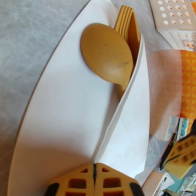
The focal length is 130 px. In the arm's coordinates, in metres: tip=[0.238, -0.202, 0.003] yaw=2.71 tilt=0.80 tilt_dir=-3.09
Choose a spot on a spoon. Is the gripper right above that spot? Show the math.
Spoon: at (107, 55)
Where the gripper would land: (83, 161)
Error right in the image: about 0.004 m
Error up in the image: about 0.075 m
Image right, in the arm's axes = (cos(yaw), sin(yaw)) = (cos(2.71), sin(2.71)) = (-0.908, 0.418)
Image up, in the arm's axes = (-sin(yaw), cos(yaw)) = (-0.418, -0.908)
Move = error right * image right + error up * image up = 0.004 * (-0.908, 0.418) + 0.075 * (-0.418, -0.908) = (-0.035, -0.066) m
Target = tip + move = (0.238, -0.202) + (-0.035, -0.066) = (0.203, -0.268) m
Distance to move = sqrt((-0.035)^2 + (-0.066)^2) = 0.075 m
Lined up (within 0.02 m)? 0.075 >= 0.02, so no
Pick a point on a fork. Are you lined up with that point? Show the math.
Fork: at (123, 21)
Where the gripper would land: (83, 161)
Error right in the image: about 0.026 m
Error up in the image: about 0.110 m
Image right, in the arm's axes = (cos(yaw), sin(yaw)) = (cos(2.71), sin(2.71)) = (-0.908, 0.418)
Image up, in the arm's axes = (-sin(yaw), cos(yaw)) = (-0.418, -0.908)
Move = error right * image right + error up * image up = 0.026 * (-0.908, 0.418) + 0.110 * (-0.418, -0.908) = (-0.070, -0.089) m
Target = tip + move = (0.238, -0.202) + (-0.070, -0.089) = (0.168, -0.291) m
Distance to move = sqrt((-0.070)^2 + (-0.089)^2) = 0.113 m
Lined up (within 0.02 m)? 0.113 >= 0.02, so no
